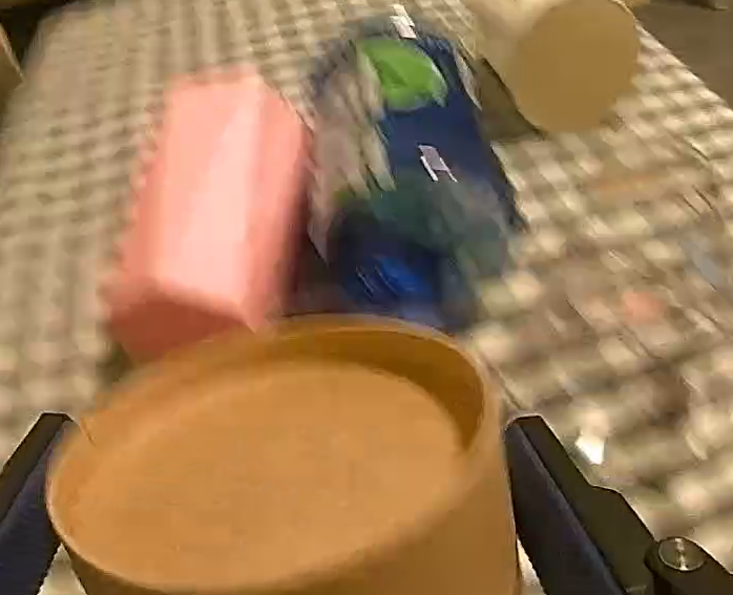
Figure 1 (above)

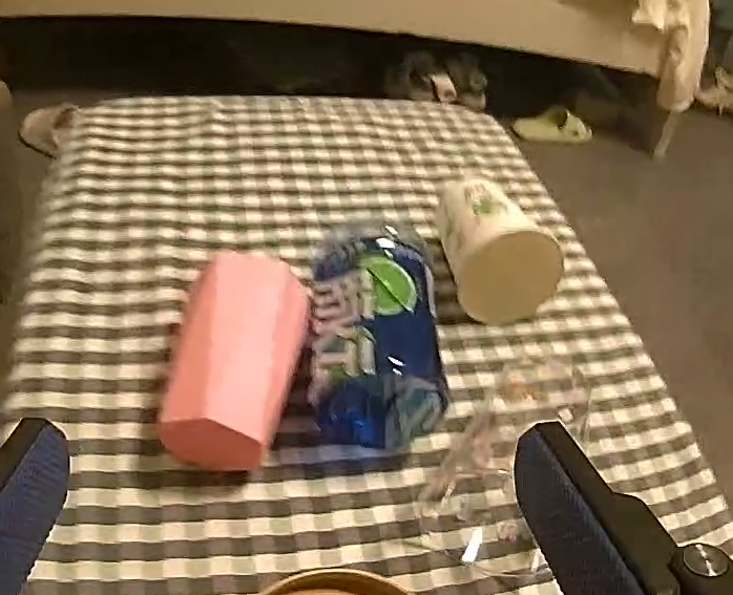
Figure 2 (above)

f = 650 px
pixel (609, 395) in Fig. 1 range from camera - 20.6 cm
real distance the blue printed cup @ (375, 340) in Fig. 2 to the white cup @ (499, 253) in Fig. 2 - 12.0 cm
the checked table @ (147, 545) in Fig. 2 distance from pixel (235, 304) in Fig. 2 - 12.3 cm
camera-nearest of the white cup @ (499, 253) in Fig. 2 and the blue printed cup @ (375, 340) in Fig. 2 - the blue printed cup
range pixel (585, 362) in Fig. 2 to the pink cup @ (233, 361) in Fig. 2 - 23.1 cm
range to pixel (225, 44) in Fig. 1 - 36.7 cm
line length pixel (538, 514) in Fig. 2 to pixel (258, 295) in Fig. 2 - 23.6 cm
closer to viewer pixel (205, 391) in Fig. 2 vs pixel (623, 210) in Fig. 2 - pixel (205, 391) in Fig. 2
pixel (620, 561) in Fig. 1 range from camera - 7.5 cm
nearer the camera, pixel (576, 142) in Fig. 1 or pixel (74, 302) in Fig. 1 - pixel (74, 302) in Fig. 1
